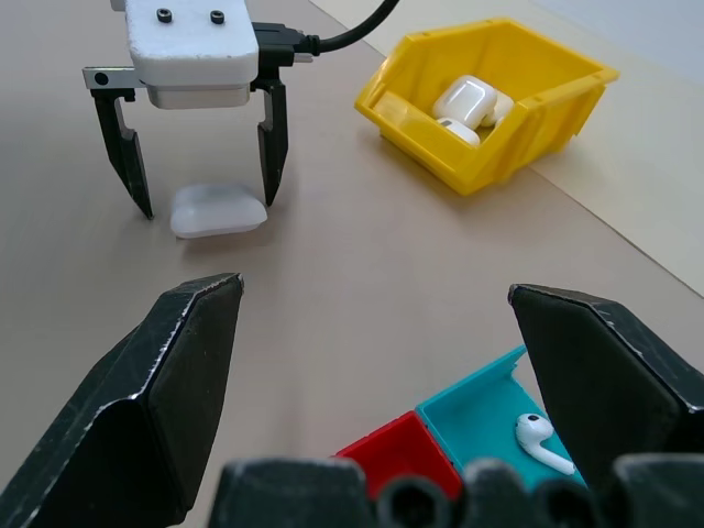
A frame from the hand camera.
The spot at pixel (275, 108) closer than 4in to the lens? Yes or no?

No.

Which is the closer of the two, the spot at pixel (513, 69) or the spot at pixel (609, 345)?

The spot at pixel (609, 345).

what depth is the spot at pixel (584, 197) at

Approximately 13.8in.

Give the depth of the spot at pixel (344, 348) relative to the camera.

Approximately 8.9in.

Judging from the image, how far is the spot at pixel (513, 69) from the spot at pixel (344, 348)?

Approximately 12.8in.

